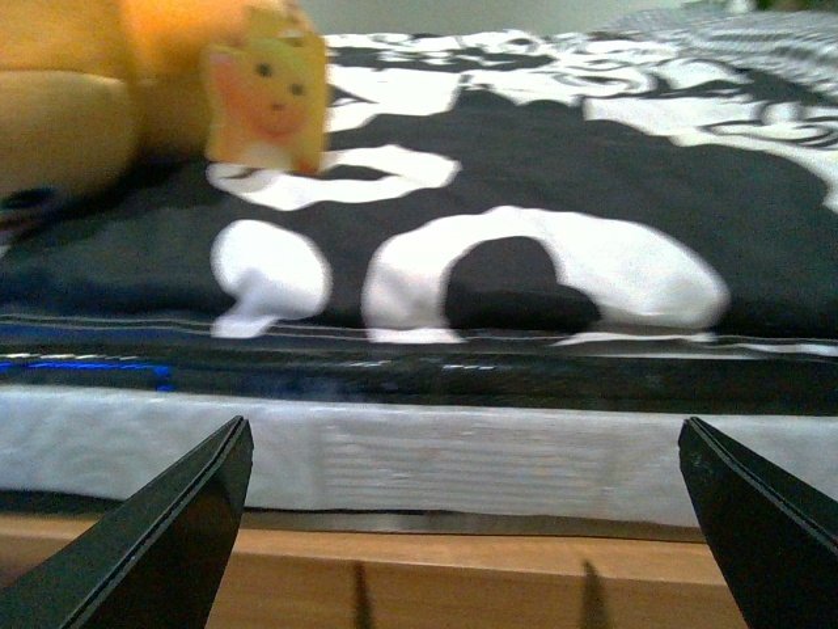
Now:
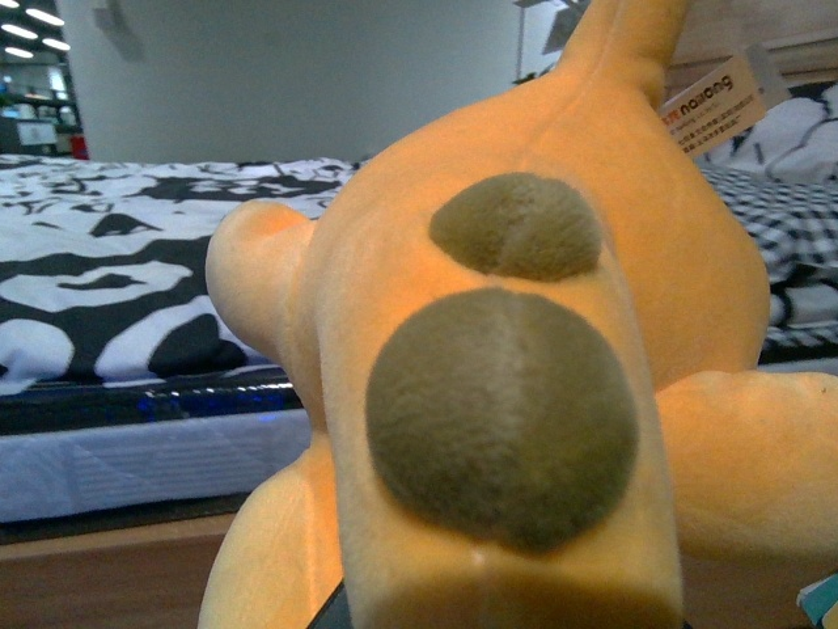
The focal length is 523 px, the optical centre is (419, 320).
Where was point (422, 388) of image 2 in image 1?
moved
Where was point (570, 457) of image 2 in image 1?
moved
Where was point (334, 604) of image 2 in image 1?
on the gripper
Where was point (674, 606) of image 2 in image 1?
on the gripper
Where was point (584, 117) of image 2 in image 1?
out of view
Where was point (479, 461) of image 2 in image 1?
moved
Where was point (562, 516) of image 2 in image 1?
on the gripper
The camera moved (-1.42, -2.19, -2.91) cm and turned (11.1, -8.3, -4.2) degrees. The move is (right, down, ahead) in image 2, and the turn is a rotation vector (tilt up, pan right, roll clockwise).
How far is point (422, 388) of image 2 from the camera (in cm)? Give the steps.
Match in image 1: it moved, so can't triangulate
Depth by eye ≈ 5.4 cm
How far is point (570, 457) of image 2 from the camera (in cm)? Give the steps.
Match in image 1: it moved, so can't triangulate
Depth by eye ≈ 5.1 cm
